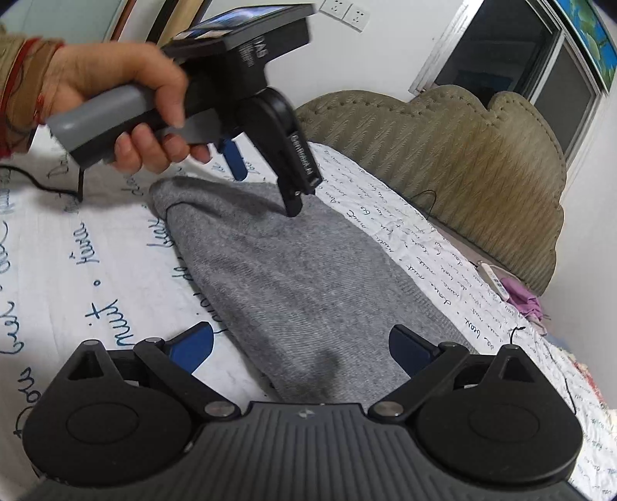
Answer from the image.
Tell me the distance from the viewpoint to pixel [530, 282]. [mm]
1526 millimetres
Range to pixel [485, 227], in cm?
122.5 centimetres
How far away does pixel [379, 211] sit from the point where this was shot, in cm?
59.8 centimetres
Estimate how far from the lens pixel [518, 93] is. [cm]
95.1 centimetres
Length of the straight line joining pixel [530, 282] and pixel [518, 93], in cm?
124.5 centimetres
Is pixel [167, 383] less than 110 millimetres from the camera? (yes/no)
yes
